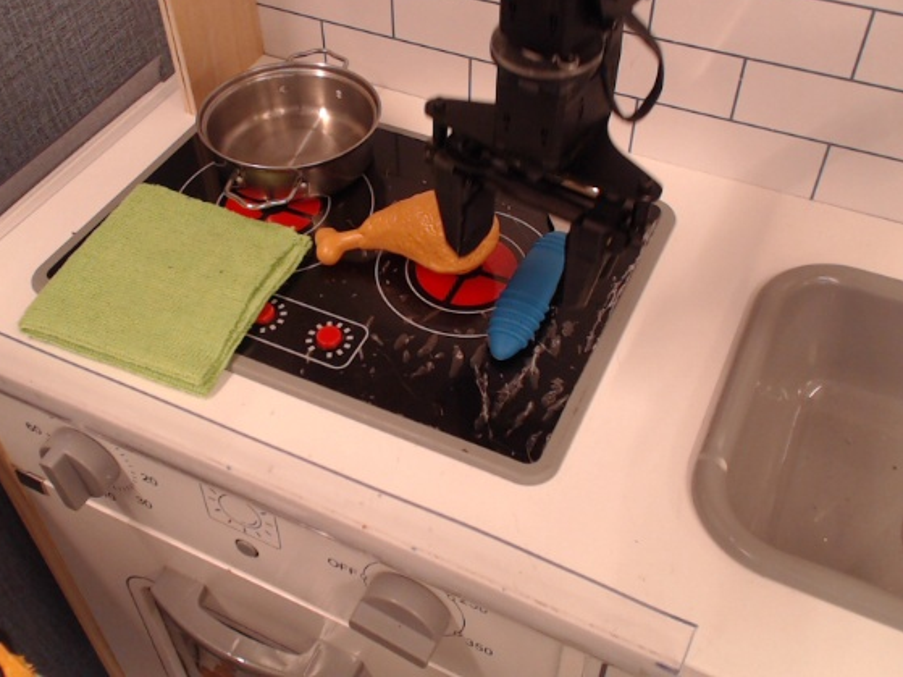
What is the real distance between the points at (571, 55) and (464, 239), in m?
0.114
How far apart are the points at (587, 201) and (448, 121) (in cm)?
6.4
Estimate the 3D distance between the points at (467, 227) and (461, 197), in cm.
2.1
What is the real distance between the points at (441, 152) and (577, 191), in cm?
5.7
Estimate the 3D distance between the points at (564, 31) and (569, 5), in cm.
1.0
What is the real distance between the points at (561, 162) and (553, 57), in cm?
4.7
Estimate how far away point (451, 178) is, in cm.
40.1
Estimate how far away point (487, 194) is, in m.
0.427
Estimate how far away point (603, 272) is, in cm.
41.6
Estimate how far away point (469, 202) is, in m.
0.415
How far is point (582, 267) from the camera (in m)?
0.387
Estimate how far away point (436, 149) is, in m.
0.410
